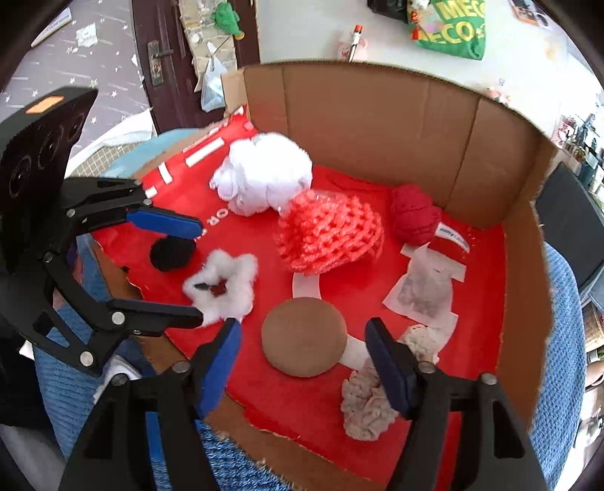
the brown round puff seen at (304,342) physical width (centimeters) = 5.5
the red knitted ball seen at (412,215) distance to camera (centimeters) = 17.9
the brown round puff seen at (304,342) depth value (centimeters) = 13.8
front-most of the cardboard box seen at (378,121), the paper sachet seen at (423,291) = paper sachet
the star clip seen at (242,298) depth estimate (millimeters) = 143
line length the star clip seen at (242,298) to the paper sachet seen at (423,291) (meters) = 0.126
